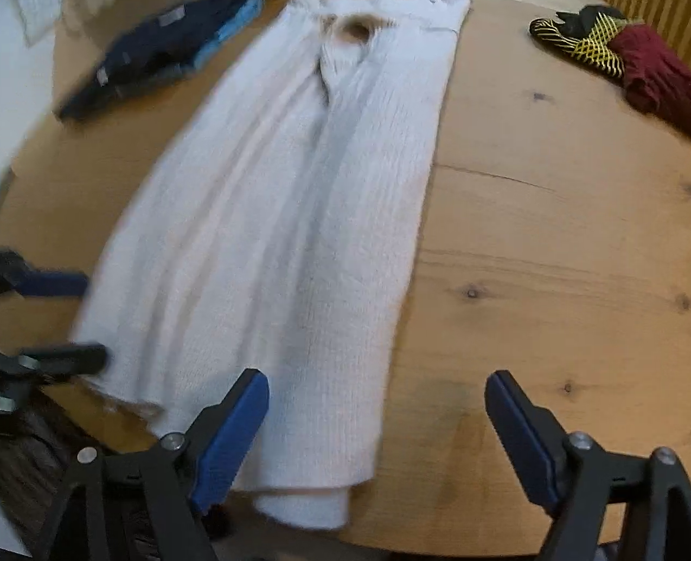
From this vantage point, how far off is pixel [306, 171] in cm? Leave out the unit.

17.5

Determine whether pixel [165, 421] is located at a distance greater than 7 cm from the camera. Answer yes or no.

yes

From the camera's point of view, is pixel [408, 45] or pixel [218, 388] farther away?

pixel [408, 45]

I want to know how far pixel [403, 24] is from the camera. (Unit: cm) Leave out the unit.

22.2

What's the straight distance from pixel [165, 421] over to pixel [408, 45] in cm? Leave out the unit.

28.5

Which of pixel [261, 292] and pixel [259, 70] is at the greater distance from the camera?

pixel [259, 70]

Please estimate how far pixel [218, 388] lies from pixel [259, 70]. (Unit: cm) Leave out the unit.

22.9

